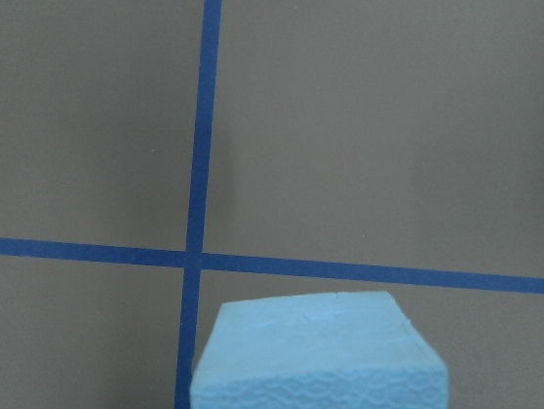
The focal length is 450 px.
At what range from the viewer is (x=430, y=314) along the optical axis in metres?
0.28

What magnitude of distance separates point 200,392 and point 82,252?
0.623ft

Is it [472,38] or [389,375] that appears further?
[472,38]

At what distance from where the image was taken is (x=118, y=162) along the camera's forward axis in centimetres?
26.8

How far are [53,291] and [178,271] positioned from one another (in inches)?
2.95

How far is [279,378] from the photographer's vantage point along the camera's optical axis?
0.358ft

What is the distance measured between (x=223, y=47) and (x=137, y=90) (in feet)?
0.18

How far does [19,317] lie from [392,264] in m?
0.23

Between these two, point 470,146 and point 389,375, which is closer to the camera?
point 389,375

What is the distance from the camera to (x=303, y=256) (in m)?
0.28

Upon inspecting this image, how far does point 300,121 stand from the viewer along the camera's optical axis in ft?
0.89

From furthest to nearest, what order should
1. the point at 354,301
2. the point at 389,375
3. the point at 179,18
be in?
1. the point at 179,18
2. the point at 354,301
3. the point at 389,375

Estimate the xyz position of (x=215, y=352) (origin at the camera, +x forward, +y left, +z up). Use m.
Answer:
(0.120, 0.015, -0.039)

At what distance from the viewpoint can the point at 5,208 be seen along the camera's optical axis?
0.27m

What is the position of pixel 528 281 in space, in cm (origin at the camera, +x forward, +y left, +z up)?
(28.3, -16.2, -4.9)

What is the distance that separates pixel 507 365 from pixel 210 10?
11.27 inches

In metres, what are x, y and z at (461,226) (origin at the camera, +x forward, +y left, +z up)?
(0.279, -0.118, -0.014)

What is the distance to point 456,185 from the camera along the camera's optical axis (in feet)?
0.91

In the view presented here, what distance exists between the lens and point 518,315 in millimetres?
285

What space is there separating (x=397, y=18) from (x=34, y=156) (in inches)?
9.00

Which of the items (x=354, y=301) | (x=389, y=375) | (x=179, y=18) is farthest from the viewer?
(x=179, y=18)

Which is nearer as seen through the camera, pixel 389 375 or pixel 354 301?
pixel 389 375

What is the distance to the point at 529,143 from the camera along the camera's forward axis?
0.905 ft
